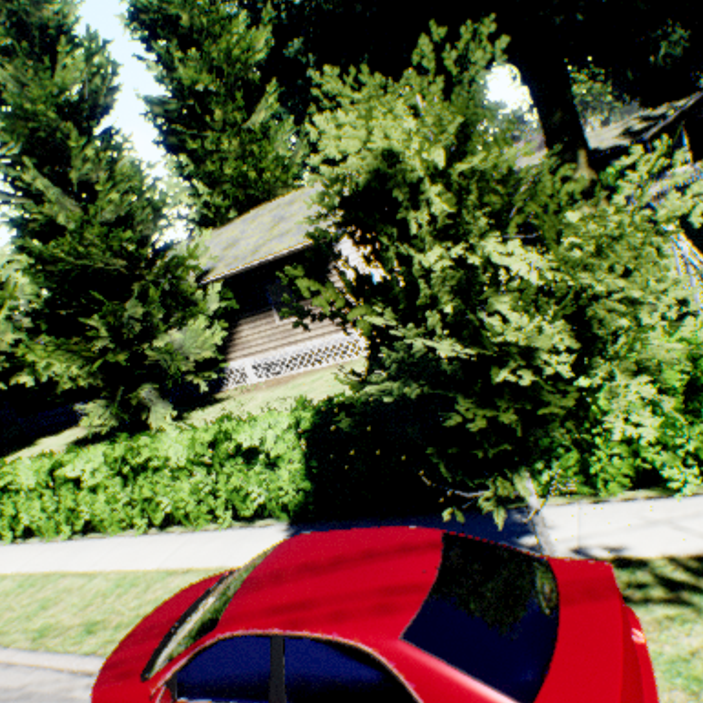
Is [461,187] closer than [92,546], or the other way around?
[461,187]

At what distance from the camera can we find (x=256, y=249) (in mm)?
20695

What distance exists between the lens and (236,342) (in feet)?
73.8

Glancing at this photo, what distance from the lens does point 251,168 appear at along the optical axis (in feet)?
81.1

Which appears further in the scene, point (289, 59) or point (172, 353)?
point (289, 59)

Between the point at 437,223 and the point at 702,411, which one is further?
the point at 702,411

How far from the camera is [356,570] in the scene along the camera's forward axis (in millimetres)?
4551

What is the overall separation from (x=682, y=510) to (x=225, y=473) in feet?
21.0

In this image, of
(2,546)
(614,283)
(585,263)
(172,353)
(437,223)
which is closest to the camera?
(614,283)

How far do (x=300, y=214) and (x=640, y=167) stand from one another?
1805 centimetres

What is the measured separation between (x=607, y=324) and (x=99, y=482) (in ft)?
32.1

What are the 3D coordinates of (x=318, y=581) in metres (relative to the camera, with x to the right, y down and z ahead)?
(-0.28, 1.80, 4.55)

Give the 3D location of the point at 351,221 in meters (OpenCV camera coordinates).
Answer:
(-0.03, -1.05, 4.82)

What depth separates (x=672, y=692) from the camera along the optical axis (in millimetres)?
4706

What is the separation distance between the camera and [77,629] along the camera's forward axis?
7906 millimetres

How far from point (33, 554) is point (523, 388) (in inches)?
439

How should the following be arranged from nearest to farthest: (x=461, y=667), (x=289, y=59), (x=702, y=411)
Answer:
1. (x=461, y=667)
2. (x=702, y=411)
3. (x=289, y=59)

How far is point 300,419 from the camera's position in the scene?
876cm

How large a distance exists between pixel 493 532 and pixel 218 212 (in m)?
22.3

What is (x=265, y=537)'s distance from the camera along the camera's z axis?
9.09 m

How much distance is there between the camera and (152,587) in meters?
8.51

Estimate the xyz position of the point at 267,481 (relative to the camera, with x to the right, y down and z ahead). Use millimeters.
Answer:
(-1401, 2092, 9290)

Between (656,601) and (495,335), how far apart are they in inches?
124
